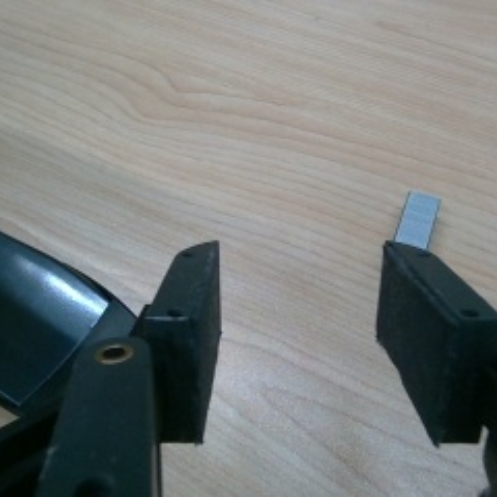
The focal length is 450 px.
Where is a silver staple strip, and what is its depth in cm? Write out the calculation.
Location: (413, 232)
Edge pixels: (402, 214), (433, 224)
Span in the image = √((433 - 402)² + (224 - 214)²) = 33 px
True span ≈ 1.2 cm
Depth = focal length × true span / span in the image = 450 × 1.2 / 33 = 16.4 cm
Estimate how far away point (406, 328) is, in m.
0.091
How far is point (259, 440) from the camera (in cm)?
14.1
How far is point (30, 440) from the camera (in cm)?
6.1
